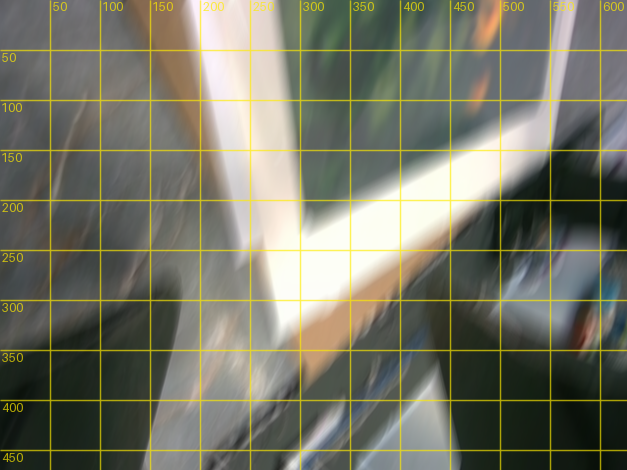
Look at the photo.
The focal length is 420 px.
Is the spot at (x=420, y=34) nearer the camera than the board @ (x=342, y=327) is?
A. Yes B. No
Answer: A
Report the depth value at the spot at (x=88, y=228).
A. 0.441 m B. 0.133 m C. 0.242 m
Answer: B
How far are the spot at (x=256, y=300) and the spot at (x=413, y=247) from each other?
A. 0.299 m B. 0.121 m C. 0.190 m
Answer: B
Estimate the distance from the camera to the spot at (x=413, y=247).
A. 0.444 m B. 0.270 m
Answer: B
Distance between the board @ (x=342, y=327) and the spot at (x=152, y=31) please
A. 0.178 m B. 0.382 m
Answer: A
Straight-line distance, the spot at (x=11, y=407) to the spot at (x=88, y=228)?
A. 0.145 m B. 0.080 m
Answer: B
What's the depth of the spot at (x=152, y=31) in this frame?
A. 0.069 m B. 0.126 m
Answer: B
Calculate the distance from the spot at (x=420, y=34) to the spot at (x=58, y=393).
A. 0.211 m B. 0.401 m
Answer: A
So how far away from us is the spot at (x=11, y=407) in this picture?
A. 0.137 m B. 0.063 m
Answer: B
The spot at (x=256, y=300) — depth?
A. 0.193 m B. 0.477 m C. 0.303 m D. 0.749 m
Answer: A
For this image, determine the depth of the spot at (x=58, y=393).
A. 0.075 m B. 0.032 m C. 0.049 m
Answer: A
